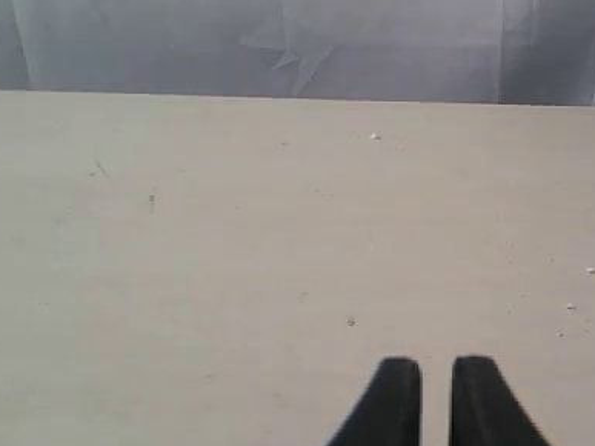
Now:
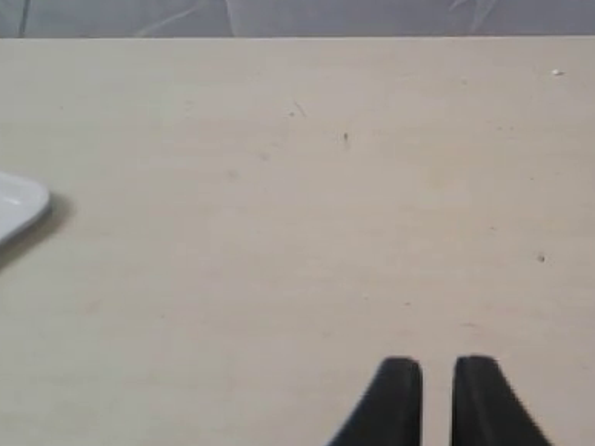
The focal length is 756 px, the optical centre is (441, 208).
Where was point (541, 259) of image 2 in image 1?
[356, 322]
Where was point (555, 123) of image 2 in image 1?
[373, 186]
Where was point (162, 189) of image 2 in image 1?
out of view
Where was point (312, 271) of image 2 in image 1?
[109, 343]
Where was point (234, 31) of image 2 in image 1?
[33, 84]
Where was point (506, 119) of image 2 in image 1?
[325, 181]
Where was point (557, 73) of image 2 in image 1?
[376, 137]
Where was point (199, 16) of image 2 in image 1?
out of view
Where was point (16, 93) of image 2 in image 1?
out of view
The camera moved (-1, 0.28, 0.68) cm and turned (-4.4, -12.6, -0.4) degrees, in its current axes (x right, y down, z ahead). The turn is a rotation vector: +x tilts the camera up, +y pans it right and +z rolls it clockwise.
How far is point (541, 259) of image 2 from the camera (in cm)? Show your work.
In image 1: (356, 322)
Lens distortion: small
Without the rotation = (356, 322) rotated by (4.4, 12.6, 0.4) degrees = (522, 263)
Parallax in x = 522 - 541 = -19 px
Pixels from centre = 522 - 441 = 81 px
Depth = (focal length × move right - pixels from centre × move ahead) / parallax = (756 × (-1) - 81 × 0.68) / (-19) = (-756 - 55.08) / (-19) = -811.08 / (-19) = 42.7 cm
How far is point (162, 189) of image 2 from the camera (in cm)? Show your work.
In image 1: out of view, so can't triangulate
Depth by eye ≈ 47.9 cm
